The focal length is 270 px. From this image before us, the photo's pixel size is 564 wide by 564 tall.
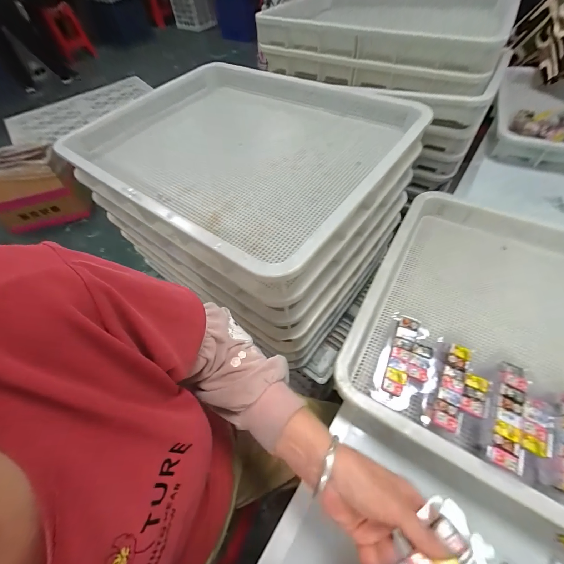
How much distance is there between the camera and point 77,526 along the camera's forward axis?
167 mm

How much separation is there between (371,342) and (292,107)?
0.58m

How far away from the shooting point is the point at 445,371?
0.37 m

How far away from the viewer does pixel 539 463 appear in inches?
12.48

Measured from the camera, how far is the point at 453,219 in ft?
1.91

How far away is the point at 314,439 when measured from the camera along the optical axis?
0.870 feet

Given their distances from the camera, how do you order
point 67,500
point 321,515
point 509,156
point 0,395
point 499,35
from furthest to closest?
point 509,156 → point 499,35 → point 321,515 → point 67,500 → point 0,395

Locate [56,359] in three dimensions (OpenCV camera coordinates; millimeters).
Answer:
(-123, 42, 146)

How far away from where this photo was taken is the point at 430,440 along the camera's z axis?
0.34 metres

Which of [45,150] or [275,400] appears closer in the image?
[275,400]

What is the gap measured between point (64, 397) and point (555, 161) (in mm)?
1034

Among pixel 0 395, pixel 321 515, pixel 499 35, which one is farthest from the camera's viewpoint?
pixel 499 35

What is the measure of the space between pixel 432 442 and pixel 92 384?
37.2 centimetres

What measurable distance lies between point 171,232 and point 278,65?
2.229 feet

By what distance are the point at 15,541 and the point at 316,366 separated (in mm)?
602

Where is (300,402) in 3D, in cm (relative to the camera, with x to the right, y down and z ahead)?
(2.0, 13.1, 29.3)

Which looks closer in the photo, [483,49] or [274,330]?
[274,330]

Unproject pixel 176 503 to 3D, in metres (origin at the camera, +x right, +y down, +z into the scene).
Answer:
(-0.094, 0.197, 0.238)

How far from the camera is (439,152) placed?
0.74 meters

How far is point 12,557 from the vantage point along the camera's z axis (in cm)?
12.6

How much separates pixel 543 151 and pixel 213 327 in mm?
902

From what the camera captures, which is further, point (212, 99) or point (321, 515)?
point (212, 99)

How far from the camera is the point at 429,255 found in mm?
603
